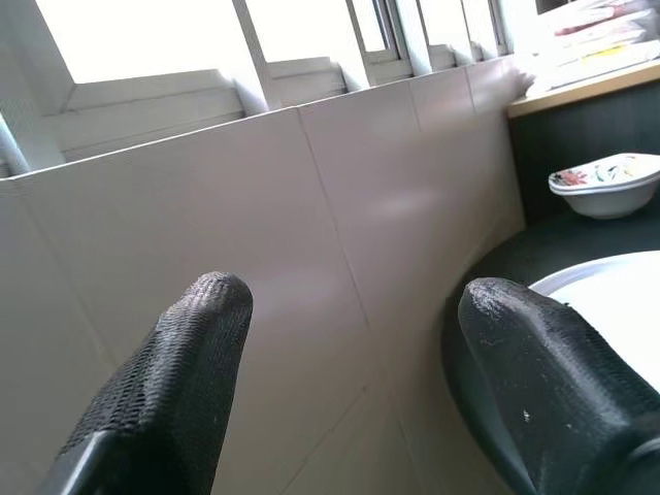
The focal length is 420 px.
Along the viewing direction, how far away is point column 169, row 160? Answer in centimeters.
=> 22.8cm or so.
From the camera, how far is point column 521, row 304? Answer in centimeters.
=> 7.8cm from the camera.
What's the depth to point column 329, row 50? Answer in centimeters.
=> Depth: 50.0cm.
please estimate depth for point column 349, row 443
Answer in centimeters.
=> It's roughly 33.0cm from the lens.
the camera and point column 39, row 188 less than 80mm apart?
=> No
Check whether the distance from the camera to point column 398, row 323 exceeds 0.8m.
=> No
